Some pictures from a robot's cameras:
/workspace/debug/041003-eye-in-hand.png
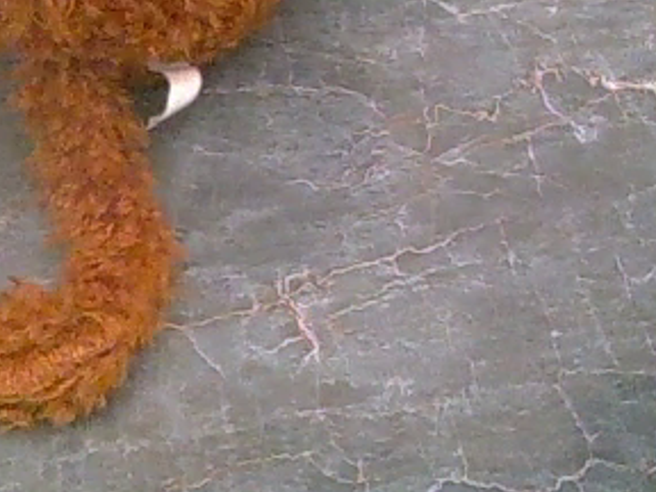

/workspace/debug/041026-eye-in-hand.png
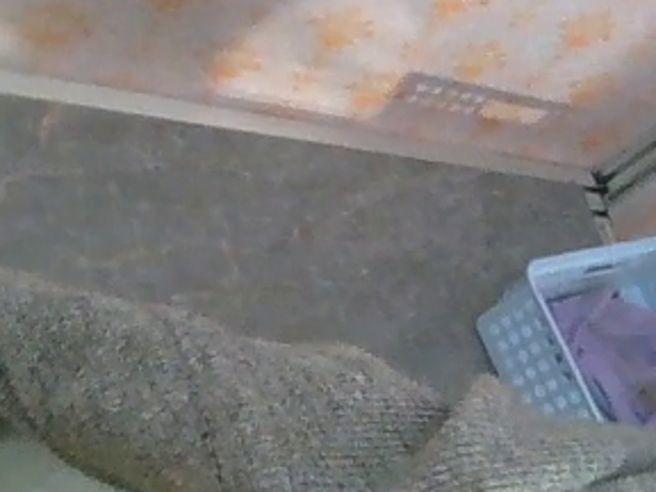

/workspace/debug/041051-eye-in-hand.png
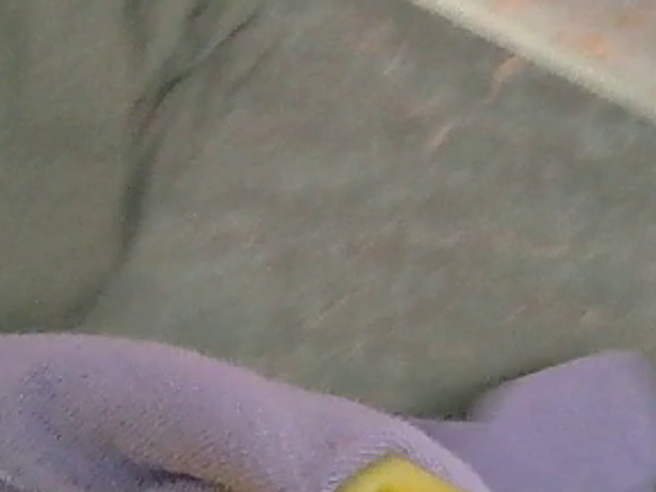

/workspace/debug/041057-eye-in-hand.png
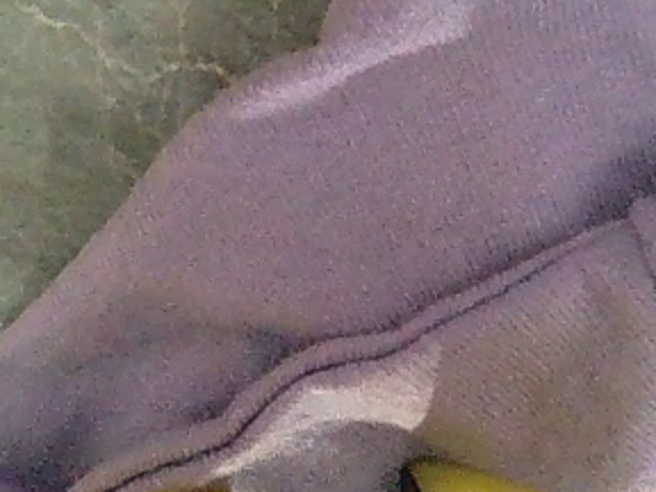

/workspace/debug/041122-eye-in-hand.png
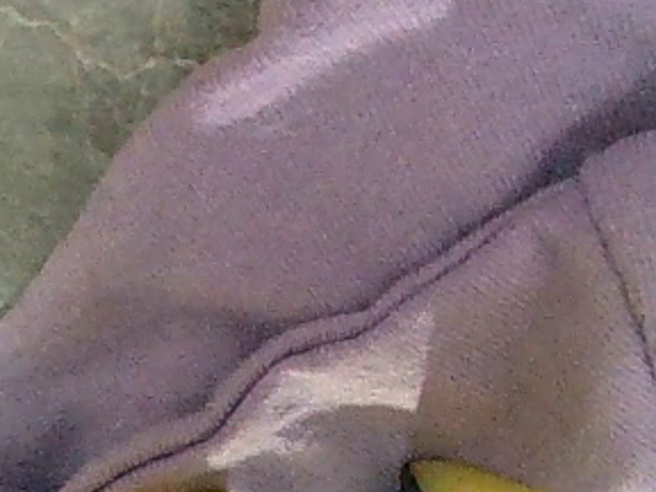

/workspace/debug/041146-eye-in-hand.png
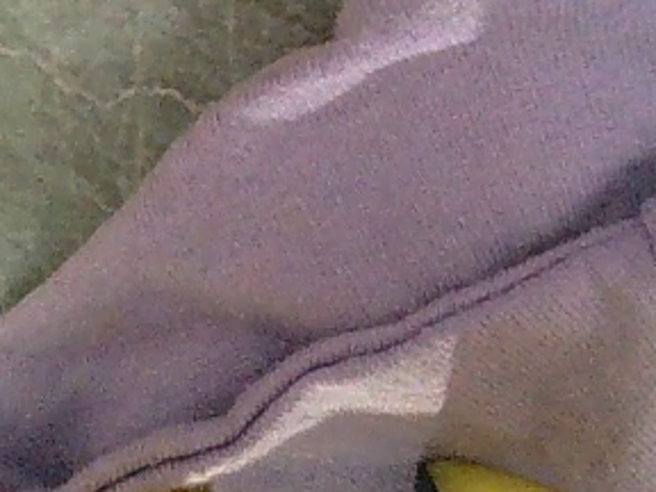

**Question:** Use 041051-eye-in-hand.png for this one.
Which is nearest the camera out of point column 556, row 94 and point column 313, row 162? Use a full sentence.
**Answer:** Between point column 556, row 94 and point column 313, row 162, the lens is nearest to point column 313, row 162.

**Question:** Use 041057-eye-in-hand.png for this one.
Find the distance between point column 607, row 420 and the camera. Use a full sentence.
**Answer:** Point column 607, row 420 lies at roughly 85 millimeters from the camera.

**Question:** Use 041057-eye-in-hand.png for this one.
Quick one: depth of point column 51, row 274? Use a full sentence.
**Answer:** The photo places point column 51, row 274 at a depth of 85 millimeters.

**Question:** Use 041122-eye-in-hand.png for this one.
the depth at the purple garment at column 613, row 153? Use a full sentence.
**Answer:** Measured from the camera, the purple garment at column 613, row 153 is 78 millimeters away.

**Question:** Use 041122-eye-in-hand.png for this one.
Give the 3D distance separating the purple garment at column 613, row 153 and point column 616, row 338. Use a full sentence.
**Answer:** distance from the purple garment at column 613, row 153 to point column 616, row 338 is roughly 17 millimeters

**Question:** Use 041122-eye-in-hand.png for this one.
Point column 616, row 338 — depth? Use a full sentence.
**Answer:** The distance between the lens and point column 616, row 338 is 83 millimeters.

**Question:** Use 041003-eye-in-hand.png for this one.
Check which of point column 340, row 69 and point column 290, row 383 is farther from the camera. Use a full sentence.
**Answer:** Of point column 340, row 69 and point column 290, row 383, the one sitting further away is point column 340, row 69.

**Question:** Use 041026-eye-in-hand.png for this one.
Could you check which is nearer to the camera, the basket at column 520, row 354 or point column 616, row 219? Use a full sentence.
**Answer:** Out of the basket at column 520, row 354 and point column 616, row 219, closest to the camera is the basket at column 520, row 354.

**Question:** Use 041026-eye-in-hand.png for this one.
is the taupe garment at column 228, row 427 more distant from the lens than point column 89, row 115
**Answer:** No

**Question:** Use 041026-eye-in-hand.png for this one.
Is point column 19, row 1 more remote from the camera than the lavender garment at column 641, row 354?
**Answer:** No

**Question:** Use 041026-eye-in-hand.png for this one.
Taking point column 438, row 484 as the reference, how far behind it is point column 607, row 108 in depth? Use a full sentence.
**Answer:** Subtracting the depth of point column 438, row 484 from that of point column 607, row 108 gives 802 millimeters.

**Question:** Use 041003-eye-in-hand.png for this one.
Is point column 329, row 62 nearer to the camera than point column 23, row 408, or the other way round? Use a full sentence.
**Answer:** In the comparison between point column 23, row 408 and point column 329, row 62, the closer to the camera is point column 23, row 408.

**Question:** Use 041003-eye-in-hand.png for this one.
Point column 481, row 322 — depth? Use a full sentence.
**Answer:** The camera sees point column 481, row 322 at a depth of 190 millimeters.

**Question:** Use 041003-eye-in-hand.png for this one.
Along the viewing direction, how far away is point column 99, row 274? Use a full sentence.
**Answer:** Point column 99, row 274 appears at a camera distance of 188 millimeters.

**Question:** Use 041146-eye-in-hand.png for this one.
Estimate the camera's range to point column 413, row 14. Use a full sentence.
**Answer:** From the look of it, point column 413, row 14 is 72 millimeters from the camera.

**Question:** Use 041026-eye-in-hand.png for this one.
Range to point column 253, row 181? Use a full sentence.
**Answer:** Seen from the camera, point column 253, row 181 lies at a depth of 705 millimeters.

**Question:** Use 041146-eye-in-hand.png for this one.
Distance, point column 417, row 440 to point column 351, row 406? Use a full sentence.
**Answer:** The estimated distance from point column 351, row 406 to point column 417, row 440 is 8 millimeters.

